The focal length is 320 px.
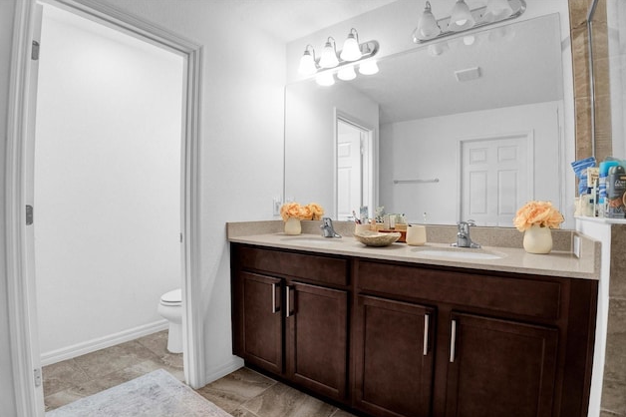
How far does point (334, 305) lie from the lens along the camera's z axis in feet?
5.39

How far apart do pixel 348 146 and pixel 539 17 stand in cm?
122

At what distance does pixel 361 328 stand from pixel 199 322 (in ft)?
3.31

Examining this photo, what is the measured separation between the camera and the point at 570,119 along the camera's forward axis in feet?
5.04

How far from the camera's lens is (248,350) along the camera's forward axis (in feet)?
6.75

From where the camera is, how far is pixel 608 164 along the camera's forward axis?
1.07 metres

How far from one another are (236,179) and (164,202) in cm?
110

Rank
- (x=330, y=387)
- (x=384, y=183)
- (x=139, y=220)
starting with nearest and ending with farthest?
(x=330, y=387) < (x=384, y=183) < (x=139, y=220)

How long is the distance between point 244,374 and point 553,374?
1684 millimetres

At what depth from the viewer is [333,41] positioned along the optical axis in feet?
7.41

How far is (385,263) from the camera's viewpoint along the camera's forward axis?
1.48 meters

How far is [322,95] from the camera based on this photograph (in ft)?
7.86

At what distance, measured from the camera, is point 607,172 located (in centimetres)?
107

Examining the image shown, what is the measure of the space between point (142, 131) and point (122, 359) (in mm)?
1775

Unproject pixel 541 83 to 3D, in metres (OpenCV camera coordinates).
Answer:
(1.14, -0.63, 1.62)

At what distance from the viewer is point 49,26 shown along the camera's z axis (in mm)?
2195

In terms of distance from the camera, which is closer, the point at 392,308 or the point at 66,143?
the point at 392,308

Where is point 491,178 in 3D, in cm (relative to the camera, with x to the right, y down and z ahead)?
(96, -16, 173)

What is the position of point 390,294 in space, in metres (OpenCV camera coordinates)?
(0.35, 0.39, 1.47)

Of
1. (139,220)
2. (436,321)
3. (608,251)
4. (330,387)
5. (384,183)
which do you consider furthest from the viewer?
(139,220)

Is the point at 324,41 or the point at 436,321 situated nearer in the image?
the point at 436,321

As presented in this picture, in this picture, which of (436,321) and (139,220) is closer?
(436,321)

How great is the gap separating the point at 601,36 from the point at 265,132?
73.5 inches
